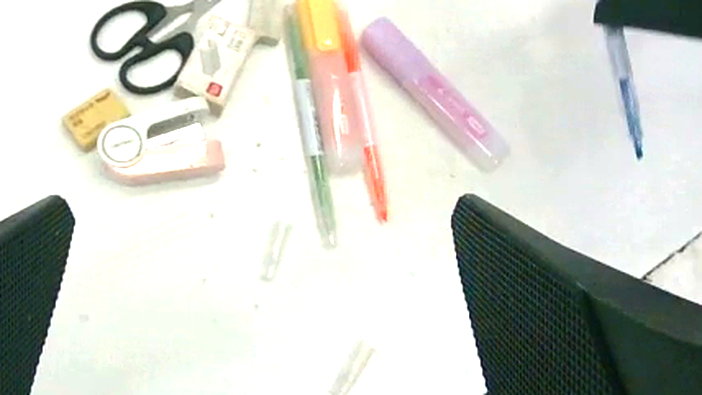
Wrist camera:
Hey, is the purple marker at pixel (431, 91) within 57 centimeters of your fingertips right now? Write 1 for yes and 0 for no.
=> 1
